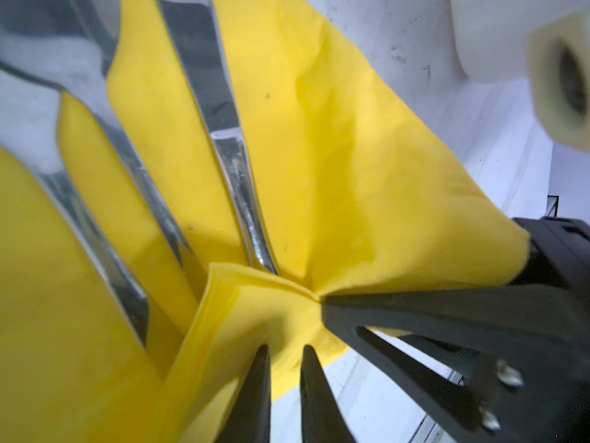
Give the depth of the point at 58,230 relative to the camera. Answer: 6.1 cm or so.
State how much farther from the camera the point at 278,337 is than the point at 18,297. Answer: Around 4.1 cm, I think.
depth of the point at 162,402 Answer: Roughly 7.8 cm.
